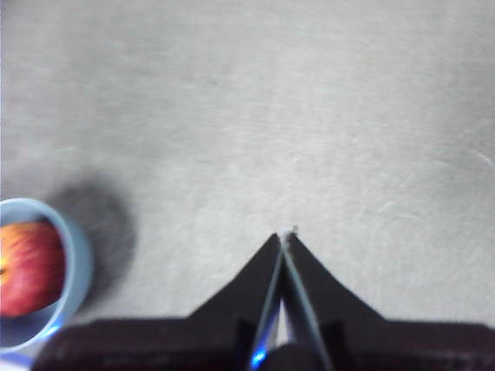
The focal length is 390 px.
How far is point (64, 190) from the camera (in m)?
0.384
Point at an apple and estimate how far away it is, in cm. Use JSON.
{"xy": [31, 250], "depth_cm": 30.7}
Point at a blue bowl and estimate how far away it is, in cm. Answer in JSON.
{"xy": [26, 329], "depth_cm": 32.6}
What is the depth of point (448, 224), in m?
0.305
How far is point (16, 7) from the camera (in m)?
0.442
